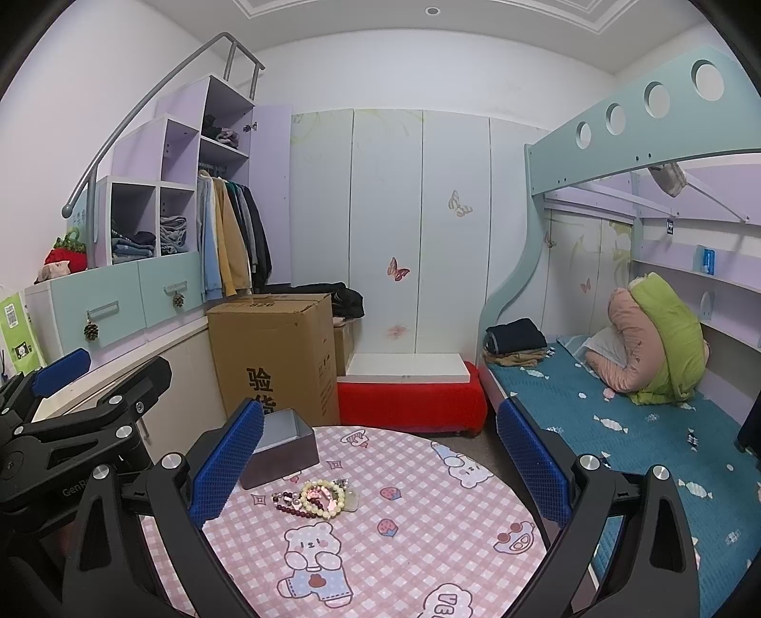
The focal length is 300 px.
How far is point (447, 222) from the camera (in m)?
1.55
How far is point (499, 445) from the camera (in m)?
1.40
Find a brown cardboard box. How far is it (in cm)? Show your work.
Location: (342, 333)
Edges: (343, 323), (343, 375)
Size in the image = 375 − 323 = 52 px
Physical size ≈ 26.4 cm
Depth = focal length × physical size ÷ size in the image = 300 × 26.4 ÷ 52 = 152.3 cm
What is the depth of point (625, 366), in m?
1.04
